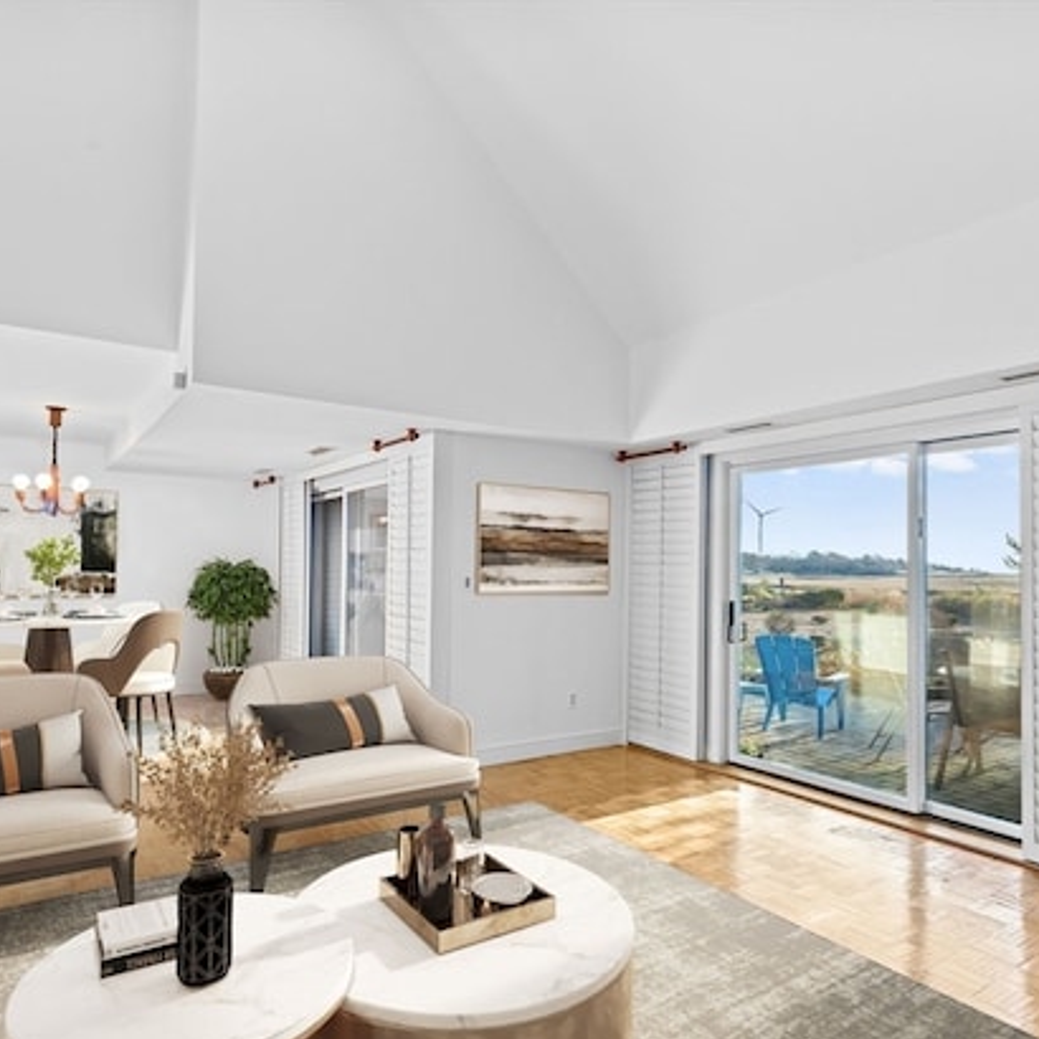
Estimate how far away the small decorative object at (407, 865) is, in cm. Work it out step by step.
Edges: (409, 824), (406, 894)
Real size ≈ 20.8 cm
Apparent size = √((409 - 406)² + (894 - 824)²) = 70 px
Focal length ≈ 780 px
Depth = focal length × real size / apparent size = 780 × 20.8 / 70 = 231.8 cm
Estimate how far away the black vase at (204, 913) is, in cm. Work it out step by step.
Edges: (207, 854), (202, 987)
Real size ≈ 30.0 cm
Apparent size = √((207 - 202)² + (987 - 854)²) = 133 px
Depth = focal length × real size / apparent size = 780 × 30.0 / 133 = 175.9 cm
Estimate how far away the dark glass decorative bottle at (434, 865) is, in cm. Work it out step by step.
Edges: (438, 807), (433, 922)
Real size ≈ 32.8 cm
Apparent size = √((438 - 433)² + (922 - 807)²) = 115 px
Depth = focal length × real size / apparent size = 780 × 32.8 / 115 = 222.5 cm
